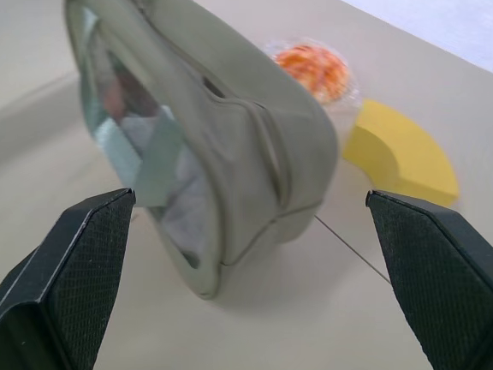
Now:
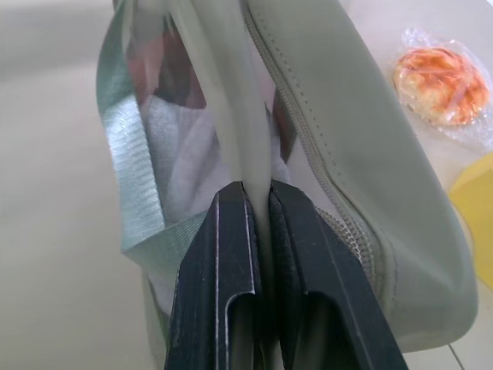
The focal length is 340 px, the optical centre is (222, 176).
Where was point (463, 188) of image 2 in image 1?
[345, 147]
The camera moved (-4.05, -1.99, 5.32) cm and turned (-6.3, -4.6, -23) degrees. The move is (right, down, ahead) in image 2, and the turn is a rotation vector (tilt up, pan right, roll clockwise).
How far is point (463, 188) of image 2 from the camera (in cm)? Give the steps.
Same point in image 1: (345, 147)
Lens distortion: small
Without the rotation = (345, 147) rotated by (6.3, 4.6, 23) degrees = (386, 167)
Parallax in x = 386 - 463 = -77 px
Pixels from centre = 386 - 222 = 164 px
Depth = (focal length · move right - pixels from centre · move ahead) / parallax = (340 · (-4.05) - 164 · 5.32) / (-77) = (-1377 - 872.48) / (-77) = -2249.48 / (-77) = 29.2 cm
